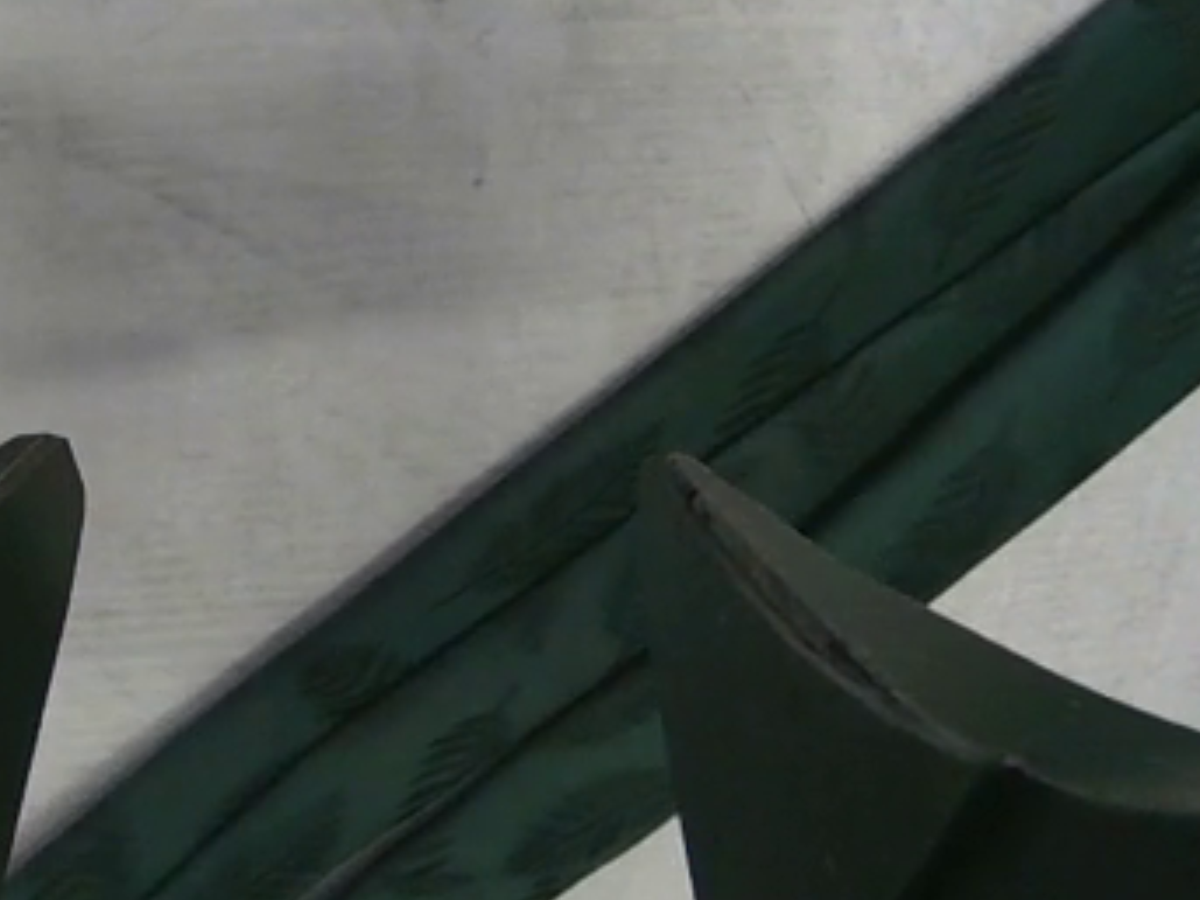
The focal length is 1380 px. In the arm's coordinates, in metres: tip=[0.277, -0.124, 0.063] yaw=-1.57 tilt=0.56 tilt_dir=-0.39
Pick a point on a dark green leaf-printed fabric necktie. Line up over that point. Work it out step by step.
Dark green leaf-printed fabric necktie: pixel (1002, 313)
Where the gripper would land: (284, 315)
Gap right in the picture ≈ 0.114 m
Gap up in the picture ≈ -0.007 m
Picture right, in the arm's axes = (cos(yaw), sin(yaw)) = (cos(-1.57), sin(-1.57)) = (0.001, -1.000)
Picture up, in the arm's axes = (-sin(yaw), cos(yaw)) = (1.000, 0.001)
Move = gap right × picture right + gap up × picture up = 0.114 × (0.001, -1.000) + (-0.007) × (1.000, 0.001) = (-0.007, -0.114) m
New position = tip + move = (0.277, -0.124) + (-0.007, -0.114) = (0.270, -0.238) m
Distance to move = √((-0.007)² + (-0.114)²) = 0.114 m
Lined up before moving (within 0.02 m)? 0.114 ≥ 0.02, so no
